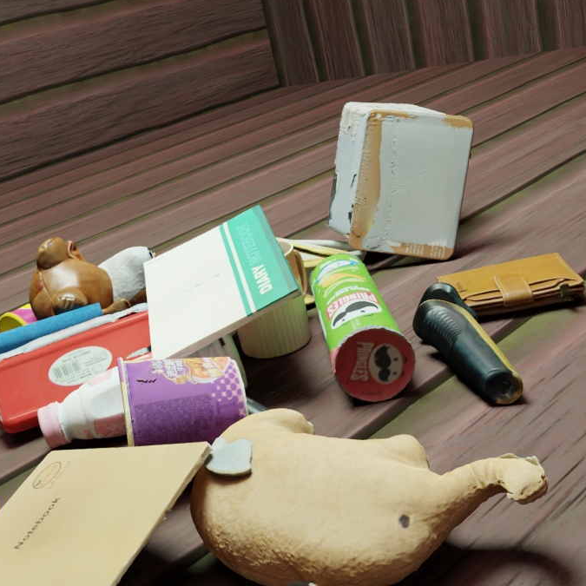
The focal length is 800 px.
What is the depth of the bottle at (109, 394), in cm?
76.4
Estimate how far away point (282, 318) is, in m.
0.831
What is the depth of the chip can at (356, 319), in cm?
79.9
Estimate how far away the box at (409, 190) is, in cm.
100.6
